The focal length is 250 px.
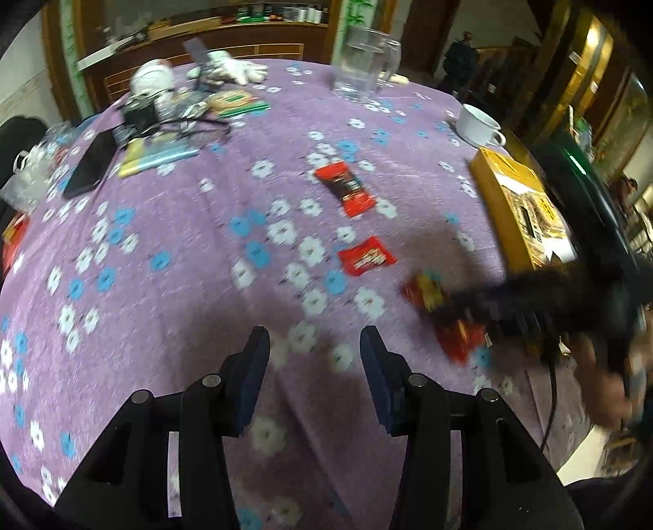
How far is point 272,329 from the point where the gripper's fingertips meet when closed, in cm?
4.4

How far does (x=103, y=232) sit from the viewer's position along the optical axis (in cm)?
18.7

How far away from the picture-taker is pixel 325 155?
0.275 m

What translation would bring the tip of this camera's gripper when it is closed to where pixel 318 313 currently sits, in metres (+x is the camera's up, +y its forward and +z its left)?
(0.002, 0.049, -0.004)

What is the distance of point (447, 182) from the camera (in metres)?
0.292

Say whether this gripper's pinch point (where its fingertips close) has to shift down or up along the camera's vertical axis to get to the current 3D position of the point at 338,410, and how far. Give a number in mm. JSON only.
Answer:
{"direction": "down", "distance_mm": 59}

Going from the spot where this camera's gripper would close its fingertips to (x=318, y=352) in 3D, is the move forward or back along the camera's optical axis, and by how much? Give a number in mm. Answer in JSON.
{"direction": "forward", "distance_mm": 34}

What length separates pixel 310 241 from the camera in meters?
0.211

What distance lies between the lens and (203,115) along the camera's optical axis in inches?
11.64

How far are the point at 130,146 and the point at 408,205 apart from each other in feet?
1.221

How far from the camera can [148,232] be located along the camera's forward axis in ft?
0.641

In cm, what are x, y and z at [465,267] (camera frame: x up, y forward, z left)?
(0.0, 22.3, -15.3)

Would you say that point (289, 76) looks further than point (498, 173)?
Yes

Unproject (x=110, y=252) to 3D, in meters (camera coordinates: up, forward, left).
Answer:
(0.014, 0.179, 0.190)

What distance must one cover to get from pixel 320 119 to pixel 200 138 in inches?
6.81

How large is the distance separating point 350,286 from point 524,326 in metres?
0.131

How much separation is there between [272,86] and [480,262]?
44.6 centimetres

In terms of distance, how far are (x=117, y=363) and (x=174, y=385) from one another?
0.053 metres

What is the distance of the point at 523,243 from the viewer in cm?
20.4

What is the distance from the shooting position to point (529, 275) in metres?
0.138

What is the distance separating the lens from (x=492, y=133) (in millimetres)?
336

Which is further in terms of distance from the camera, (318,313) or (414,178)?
(414,178)

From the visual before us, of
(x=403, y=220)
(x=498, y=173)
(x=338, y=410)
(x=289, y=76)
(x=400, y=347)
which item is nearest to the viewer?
(x=338, y=410)

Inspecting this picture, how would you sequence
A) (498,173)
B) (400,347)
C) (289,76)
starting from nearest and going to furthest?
(400,347) → (498,173) → (289,76)

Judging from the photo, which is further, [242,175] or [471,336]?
[242,175]

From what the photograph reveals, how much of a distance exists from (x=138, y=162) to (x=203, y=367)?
25.6 centimetres

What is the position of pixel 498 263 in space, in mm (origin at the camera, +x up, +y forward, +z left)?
(5, 233, -212)
